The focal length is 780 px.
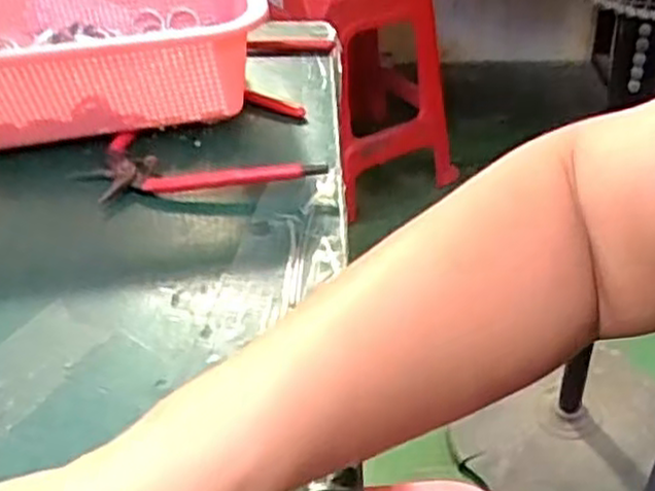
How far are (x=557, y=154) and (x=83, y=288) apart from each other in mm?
251

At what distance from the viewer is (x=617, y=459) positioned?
1.150m

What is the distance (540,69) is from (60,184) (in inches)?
75.21

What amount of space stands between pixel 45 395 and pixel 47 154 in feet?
0.653

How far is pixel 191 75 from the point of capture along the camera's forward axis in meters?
0.493

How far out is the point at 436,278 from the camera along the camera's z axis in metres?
0.301

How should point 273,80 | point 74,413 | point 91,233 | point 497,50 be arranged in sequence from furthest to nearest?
point 497,50, point 273,80, point 91,233, point 74,413

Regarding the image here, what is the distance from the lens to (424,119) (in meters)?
1.650

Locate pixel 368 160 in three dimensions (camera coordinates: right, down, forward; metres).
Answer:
(0.094, -0.182, 1.706)

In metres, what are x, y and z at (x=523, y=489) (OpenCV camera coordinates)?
(0.279, 0.347, 1.069)

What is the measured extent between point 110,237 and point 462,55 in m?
1.884

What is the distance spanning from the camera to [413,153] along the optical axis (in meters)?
1.703

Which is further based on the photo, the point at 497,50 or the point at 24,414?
the point at 497,50

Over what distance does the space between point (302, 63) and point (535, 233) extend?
0.364m

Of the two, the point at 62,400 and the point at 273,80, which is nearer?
the point at 62,400

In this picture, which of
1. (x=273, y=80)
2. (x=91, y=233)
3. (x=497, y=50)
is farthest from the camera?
(x=497, y=50)

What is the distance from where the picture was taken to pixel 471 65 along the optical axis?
2.216m

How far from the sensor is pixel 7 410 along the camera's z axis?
36.2cm

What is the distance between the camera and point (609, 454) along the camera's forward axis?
1.150m

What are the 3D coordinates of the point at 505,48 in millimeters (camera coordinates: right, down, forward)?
(503, -552, 2184)

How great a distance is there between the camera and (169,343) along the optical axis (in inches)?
15.40

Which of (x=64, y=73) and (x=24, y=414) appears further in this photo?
(x=64, y=73)

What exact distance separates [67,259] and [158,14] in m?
0.246
